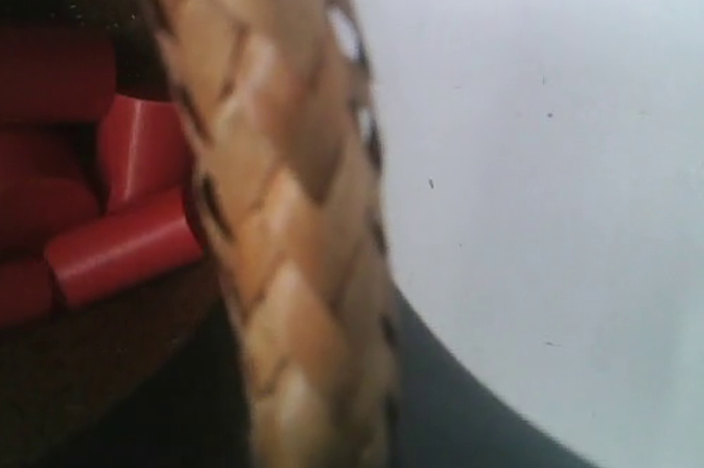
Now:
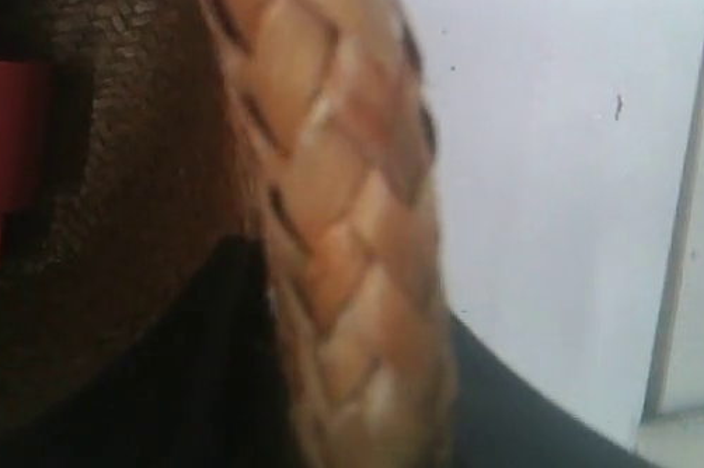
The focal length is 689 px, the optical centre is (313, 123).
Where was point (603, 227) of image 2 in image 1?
[693, 280]
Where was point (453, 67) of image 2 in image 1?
[550, 116]
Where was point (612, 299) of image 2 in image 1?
[698, 351]
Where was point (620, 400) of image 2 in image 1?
[701, 452]
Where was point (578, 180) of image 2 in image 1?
[669, 231]
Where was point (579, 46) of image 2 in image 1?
[677, 104]
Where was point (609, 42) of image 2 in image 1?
out of view
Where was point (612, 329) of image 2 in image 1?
[696, 382]
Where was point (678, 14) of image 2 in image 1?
out of view
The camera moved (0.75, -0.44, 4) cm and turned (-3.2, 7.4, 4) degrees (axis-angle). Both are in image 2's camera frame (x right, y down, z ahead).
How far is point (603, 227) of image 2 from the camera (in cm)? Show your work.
Match in image 1: (693, 280)
Lens distortion: small
With the camera's turn undone = (693, 280) rotated by (3.2, -7.4, -4) degrees = (589, 210)
Disparity in y = 210 - 227 = -17 px
Pixels from centre = 210 - 123 = 87 px
Depth = (focal length · move down - pixels from centre · move ahead) / disparity = (689 · (-0.44) - 87 · 4) / (-17) = (-303.16 - 348) / (-17) = -651.16 / (-17) = 38.3 cm
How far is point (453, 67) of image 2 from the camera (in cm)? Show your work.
Match in image 1: (550, 116)
Lens distortion: small
With the camera's turn undone = (550, 116) rotated by (3.2, -7.4, -4) degrees = (452, 65)
Disparity in y = 65 - 67 = -2 px, too small to triangulate
Depth by eye ≈ 34.8 cm
